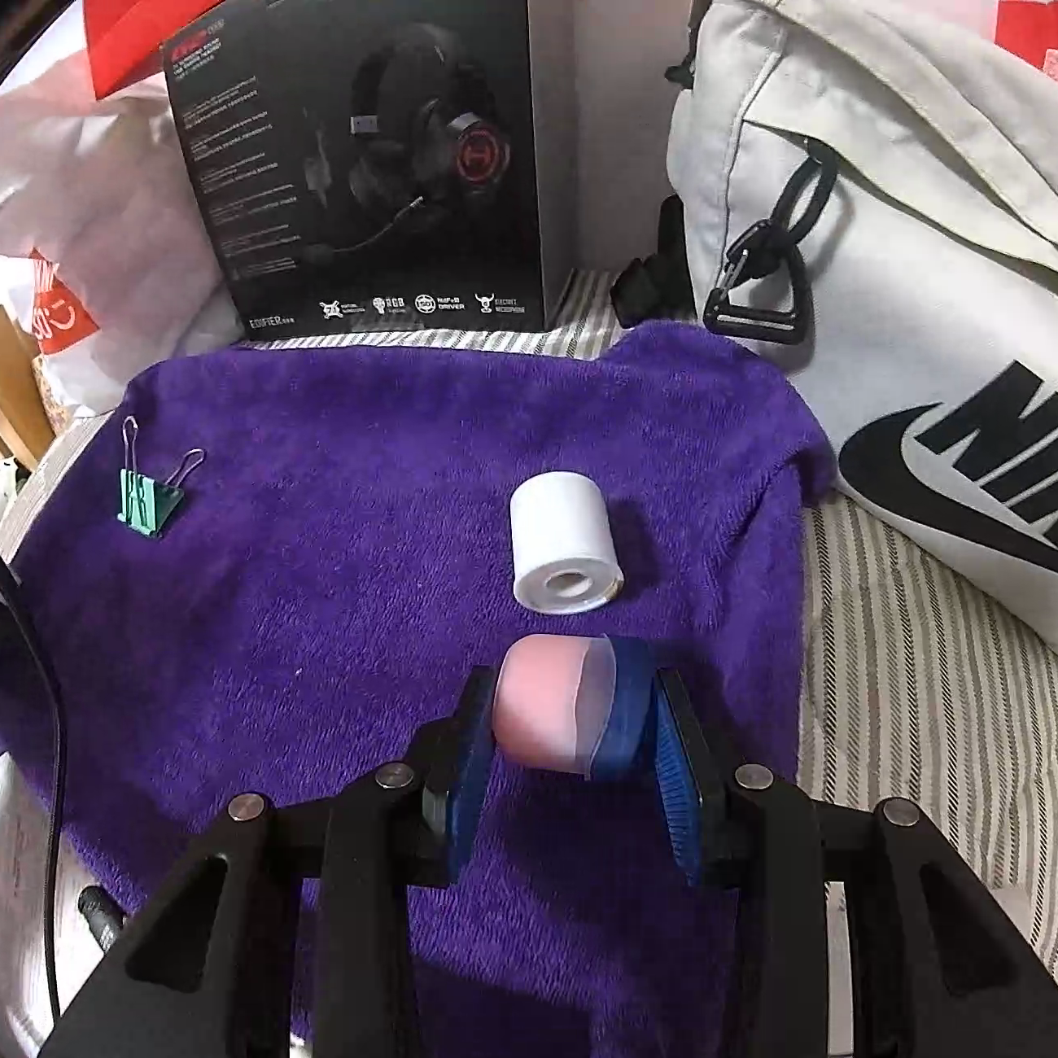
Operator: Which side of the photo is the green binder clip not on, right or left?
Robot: right
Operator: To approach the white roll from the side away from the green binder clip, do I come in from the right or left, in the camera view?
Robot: right
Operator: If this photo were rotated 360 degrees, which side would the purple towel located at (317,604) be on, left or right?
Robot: left
